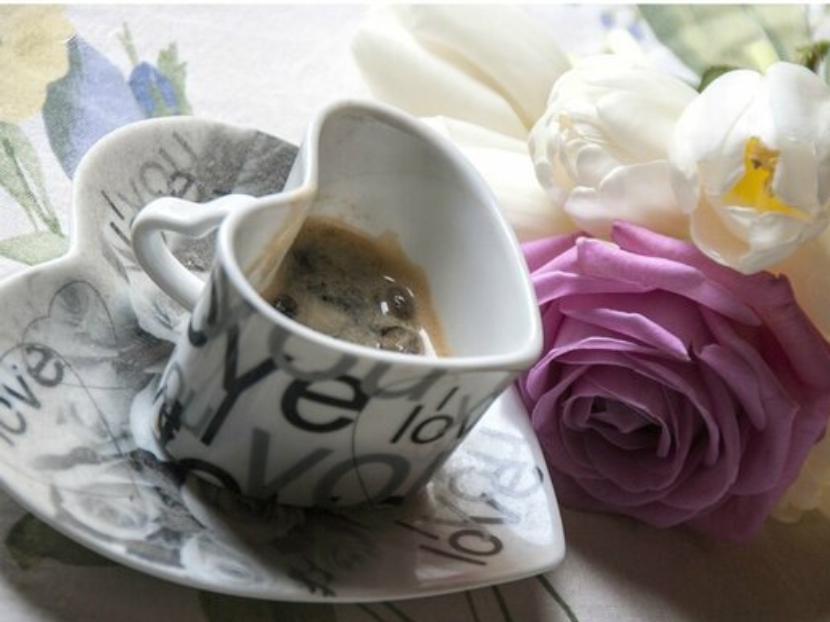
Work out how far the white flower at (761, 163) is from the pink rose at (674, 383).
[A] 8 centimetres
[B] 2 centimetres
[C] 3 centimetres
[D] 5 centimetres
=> D
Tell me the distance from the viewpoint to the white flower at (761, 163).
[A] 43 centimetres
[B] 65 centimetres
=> A
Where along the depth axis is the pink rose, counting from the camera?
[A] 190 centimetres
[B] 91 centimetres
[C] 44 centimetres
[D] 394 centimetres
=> C
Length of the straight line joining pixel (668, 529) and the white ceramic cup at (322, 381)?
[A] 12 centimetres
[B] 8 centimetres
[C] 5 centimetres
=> A
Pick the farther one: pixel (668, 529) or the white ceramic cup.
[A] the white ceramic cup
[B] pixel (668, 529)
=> B
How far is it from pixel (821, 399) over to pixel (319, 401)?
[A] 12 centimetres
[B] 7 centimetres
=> A
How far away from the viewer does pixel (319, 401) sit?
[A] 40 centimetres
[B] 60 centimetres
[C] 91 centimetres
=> A
